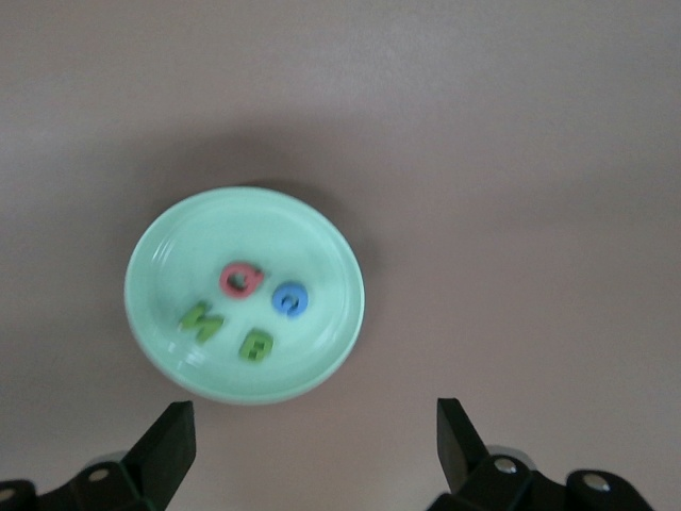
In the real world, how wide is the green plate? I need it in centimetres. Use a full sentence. Side to side, the width of the green plate is about 19.8 cm.
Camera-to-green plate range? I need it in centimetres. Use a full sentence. The camera is separated from the green plate by 34.5 cm.
